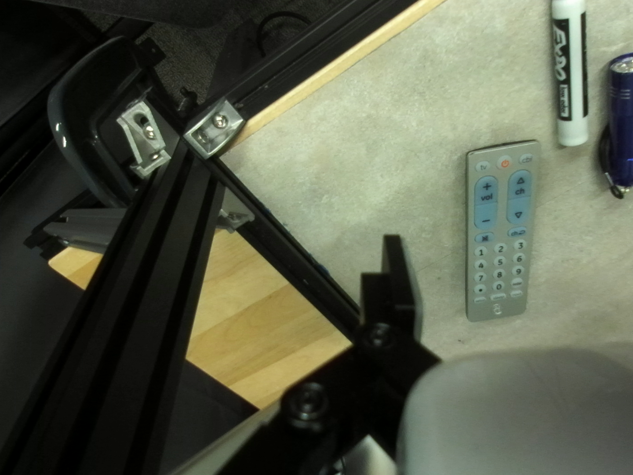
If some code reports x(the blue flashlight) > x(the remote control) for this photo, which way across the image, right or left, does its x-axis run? right
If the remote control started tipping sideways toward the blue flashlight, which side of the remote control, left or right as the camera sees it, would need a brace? right
